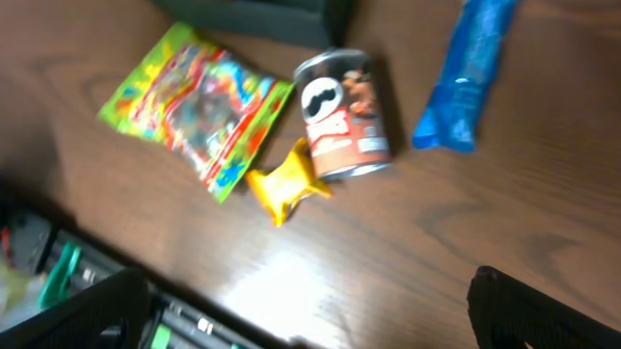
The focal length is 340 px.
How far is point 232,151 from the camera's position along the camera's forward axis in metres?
0.339

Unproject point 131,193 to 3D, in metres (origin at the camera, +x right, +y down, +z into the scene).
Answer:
(-0.213, 0.023, 0.395)

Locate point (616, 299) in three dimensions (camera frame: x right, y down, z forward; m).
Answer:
(0.251, 0.103, 0.282)

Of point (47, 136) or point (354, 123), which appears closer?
point (354, 123)

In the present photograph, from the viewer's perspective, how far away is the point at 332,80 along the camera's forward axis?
0.927 feet

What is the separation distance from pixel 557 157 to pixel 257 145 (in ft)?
0.900

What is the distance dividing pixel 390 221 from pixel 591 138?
0.185m

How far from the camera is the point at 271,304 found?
34.8 cm

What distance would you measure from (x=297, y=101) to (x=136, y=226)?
0.782ft

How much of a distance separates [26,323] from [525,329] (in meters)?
0.100

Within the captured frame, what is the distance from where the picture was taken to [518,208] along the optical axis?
30.2 centimetres

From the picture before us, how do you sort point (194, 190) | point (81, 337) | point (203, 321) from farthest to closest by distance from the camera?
point (194, 190) > point (203, 321) > point (81, 337)

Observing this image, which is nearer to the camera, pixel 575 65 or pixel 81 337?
pixel 81 337

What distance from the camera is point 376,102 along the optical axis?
29.2 centimetres

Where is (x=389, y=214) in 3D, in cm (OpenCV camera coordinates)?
(7.6, 3.8, 32.7)

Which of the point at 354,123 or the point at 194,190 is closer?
the point at 354,123

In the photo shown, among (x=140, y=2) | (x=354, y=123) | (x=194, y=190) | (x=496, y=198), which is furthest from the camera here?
(x=140, y=2)

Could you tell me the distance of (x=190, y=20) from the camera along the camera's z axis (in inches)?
14.37

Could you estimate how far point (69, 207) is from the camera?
415 mm

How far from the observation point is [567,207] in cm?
29.4

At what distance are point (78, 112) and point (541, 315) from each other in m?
0.505

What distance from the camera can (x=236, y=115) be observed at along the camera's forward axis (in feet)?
1.122

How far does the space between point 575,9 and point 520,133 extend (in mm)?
120
